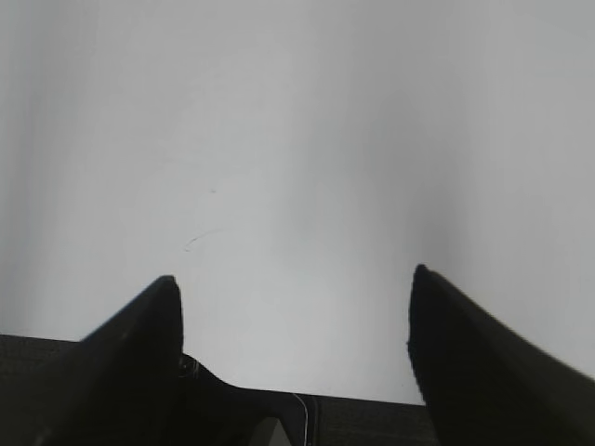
Let me know the depth of the spot at (359, 135). Answer in millimetres. 419 millimeters
How far back from the lens is the spot at (411, 55)? Answer in millimetres. 427 millimeters
the depth at the spot at (259, 246)? Answer in millimetres. 408 millimeters
For this image, determine the depth of the spot at (71, 45). Answer in millimetres. 445 millimeters
